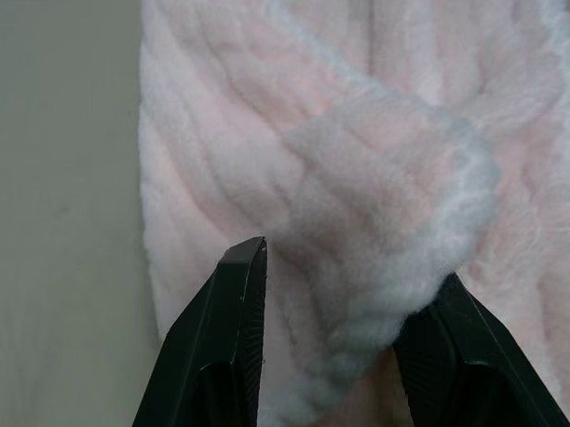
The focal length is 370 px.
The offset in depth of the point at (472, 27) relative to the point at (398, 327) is 0.039 metres.
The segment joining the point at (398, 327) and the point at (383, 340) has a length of 0.004 metres.
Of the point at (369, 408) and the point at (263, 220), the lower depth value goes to the point at (369, 408).
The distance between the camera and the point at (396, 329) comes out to 0.071 metres.
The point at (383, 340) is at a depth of 0.072 metres.
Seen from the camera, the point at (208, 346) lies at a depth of 0.064 metres.
